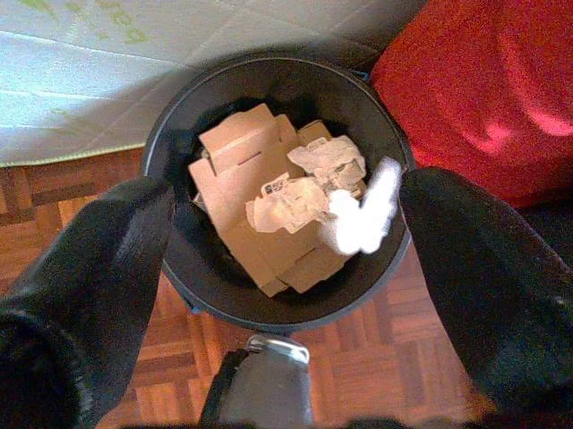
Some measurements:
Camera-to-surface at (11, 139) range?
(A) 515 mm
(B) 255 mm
(A) 515 mm
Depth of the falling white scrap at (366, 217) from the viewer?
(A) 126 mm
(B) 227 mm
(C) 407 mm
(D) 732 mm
(C) 407 mm
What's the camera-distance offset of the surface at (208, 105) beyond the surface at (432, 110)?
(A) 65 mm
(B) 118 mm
(B) 118 mm
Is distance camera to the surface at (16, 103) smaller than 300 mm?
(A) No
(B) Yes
(A) No
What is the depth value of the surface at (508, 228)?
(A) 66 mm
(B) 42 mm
(A) 66 mm
